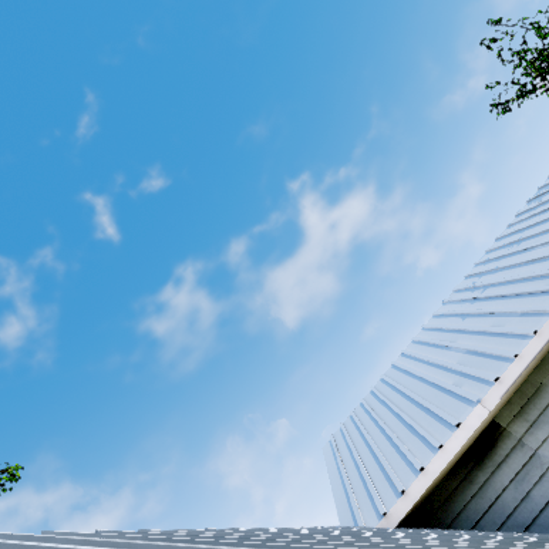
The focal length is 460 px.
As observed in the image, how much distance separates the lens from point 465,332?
10964mm

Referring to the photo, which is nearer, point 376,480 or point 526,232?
point 376,480

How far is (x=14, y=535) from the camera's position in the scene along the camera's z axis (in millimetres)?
2318

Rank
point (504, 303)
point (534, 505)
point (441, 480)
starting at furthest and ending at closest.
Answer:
point (504, 303)
point (441, 480)
point (534, 505)

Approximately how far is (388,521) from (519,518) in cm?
194

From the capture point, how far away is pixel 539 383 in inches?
325

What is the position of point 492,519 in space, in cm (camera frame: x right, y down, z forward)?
(335, 381, 777)

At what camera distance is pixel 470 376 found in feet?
29.5

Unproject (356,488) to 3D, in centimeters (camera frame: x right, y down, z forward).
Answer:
(157, 429, 969)

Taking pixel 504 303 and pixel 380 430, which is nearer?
pixel 504 303

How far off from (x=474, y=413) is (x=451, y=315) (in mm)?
5343

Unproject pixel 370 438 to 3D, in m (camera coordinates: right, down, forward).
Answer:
(2.11, 3.73, 10.97)

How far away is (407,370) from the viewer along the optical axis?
12440mm

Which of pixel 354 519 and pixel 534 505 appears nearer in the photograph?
pixel 534 505

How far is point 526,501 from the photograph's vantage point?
25.3 ft

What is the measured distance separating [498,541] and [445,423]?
4698mm

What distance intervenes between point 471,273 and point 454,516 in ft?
25.5

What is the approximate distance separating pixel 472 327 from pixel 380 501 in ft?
14.4

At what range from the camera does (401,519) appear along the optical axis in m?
7.75

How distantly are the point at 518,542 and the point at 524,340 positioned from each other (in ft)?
17.5

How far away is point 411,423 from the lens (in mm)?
9569

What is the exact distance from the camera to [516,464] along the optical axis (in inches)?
312

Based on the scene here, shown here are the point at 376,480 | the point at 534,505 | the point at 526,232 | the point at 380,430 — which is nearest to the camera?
the point at 534,505
